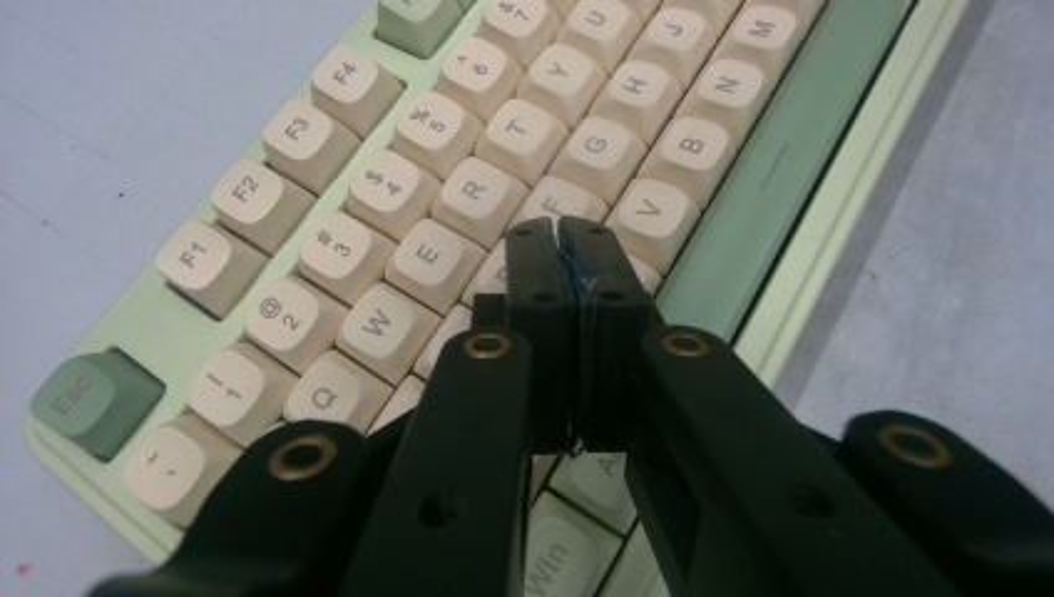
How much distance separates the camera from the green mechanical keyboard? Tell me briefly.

The green mechanical keyboard is at a depth of 4.9in.

